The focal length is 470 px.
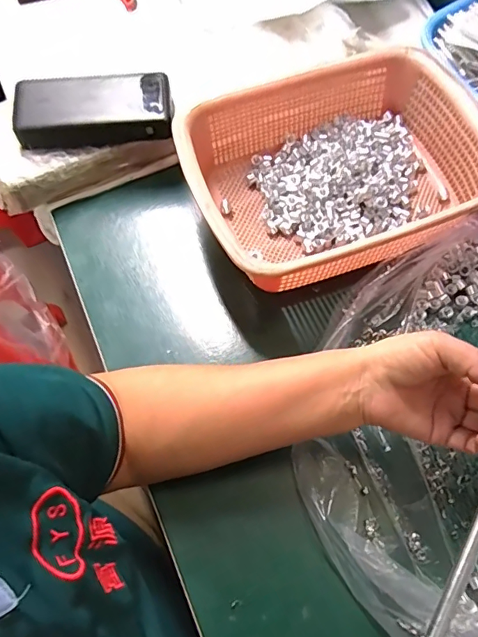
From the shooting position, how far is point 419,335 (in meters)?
0.33

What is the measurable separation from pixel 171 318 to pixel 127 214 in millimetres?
148

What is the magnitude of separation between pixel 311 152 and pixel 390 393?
313 mm

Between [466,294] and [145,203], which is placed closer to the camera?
[466,294]

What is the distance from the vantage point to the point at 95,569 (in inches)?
9.55

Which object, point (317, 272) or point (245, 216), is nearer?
point (317, 272)

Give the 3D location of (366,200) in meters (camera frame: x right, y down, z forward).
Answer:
(0.138, -0.118, 0.513)

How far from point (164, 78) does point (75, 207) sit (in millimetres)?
160

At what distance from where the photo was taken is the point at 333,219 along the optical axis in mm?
509

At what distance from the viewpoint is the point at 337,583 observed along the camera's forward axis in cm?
34.9

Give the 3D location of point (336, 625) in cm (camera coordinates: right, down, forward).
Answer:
(7.9, 24.9, 33.4)

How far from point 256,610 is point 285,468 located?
120 millimetres

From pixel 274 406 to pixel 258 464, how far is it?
8.3cm

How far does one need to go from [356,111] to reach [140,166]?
0.813ft

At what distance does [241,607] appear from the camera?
1.139ft

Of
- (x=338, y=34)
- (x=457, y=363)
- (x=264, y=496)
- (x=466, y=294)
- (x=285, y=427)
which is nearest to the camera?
(x=457, y=363)

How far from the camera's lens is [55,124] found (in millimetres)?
519

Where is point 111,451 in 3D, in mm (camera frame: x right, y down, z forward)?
(-89, 96, 326)

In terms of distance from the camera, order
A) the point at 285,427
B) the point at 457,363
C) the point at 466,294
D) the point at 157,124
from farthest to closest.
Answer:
the point at 157,124, the point at 466,294, the point at 285,427, the point at 457,363

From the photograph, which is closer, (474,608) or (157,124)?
(474,608)

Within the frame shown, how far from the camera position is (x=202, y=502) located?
1.277 ft

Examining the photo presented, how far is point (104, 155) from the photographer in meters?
0.54

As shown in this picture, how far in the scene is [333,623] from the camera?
335mm
